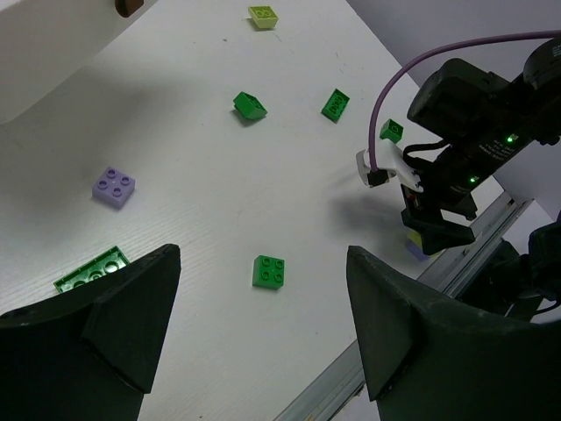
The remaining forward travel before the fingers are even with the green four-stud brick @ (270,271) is 11.7 cm.
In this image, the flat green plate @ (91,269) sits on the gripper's left.
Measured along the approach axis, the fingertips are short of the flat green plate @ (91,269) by 8.5 cm.
